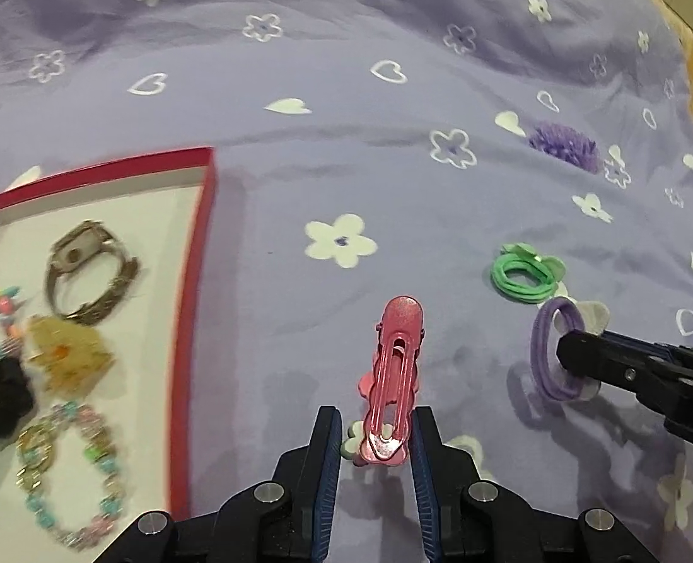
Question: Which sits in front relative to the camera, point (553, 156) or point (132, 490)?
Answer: point (132, 490)

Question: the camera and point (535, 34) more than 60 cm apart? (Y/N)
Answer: N.

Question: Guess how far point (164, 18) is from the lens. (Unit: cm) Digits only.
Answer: 31.9

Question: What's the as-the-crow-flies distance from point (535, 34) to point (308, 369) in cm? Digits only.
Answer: 53.0

